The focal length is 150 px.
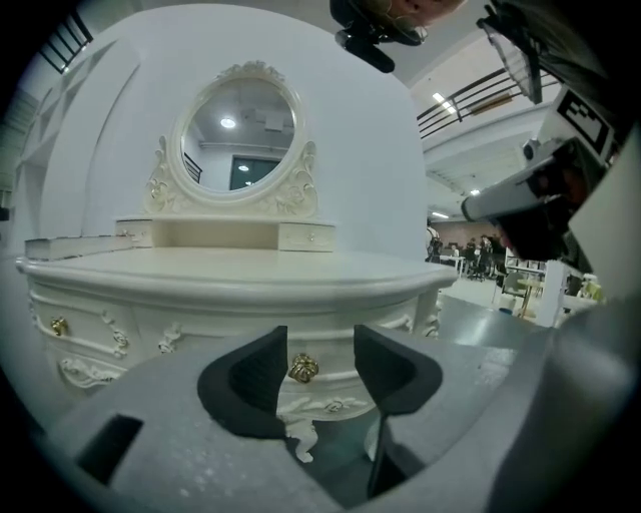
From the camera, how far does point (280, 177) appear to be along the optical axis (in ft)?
1.611

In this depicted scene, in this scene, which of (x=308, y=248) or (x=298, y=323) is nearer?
(x=298, y=323)

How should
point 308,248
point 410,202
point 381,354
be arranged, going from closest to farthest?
1. point 381,354
2. point 308,248
3. point 410,202

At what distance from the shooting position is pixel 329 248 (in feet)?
1.514

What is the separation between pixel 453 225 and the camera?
4306 mm

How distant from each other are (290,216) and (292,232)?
0.130m

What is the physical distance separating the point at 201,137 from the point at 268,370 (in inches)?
171.84

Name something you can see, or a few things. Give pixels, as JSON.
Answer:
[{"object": "oval mirror", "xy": [237, 135]}, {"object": "gold knob", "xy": [303, 369]}]

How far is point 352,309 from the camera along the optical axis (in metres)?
0.141

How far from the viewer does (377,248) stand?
69.3cm

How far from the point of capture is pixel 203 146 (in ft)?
7.817

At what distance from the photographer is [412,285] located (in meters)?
0.159

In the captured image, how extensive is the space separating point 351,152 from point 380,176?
0.186m

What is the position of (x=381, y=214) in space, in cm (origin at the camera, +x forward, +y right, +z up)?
(68.9, 28.9, 19.2)

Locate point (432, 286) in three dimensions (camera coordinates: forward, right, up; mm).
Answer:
(189, 162, -46)

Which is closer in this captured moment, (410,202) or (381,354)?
(381,354)

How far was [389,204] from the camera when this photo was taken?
0.704 meters

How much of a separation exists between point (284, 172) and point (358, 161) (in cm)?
35.8
